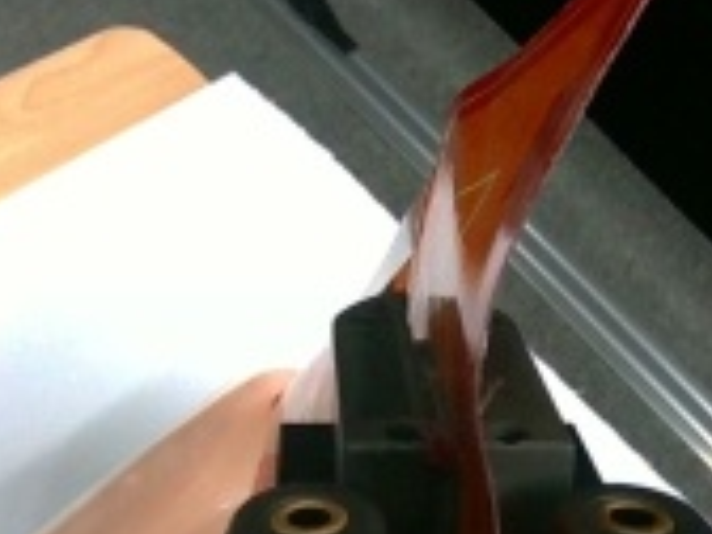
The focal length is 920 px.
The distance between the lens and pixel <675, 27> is 1231 mm.
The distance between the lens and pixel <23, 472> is 326 mm.
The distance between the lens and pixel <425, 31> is 1512 mm.
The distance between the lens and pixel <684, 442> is 1220 mm.
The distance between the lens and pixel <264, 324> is 393 mm.
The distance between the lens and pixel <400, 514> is 84 mm.
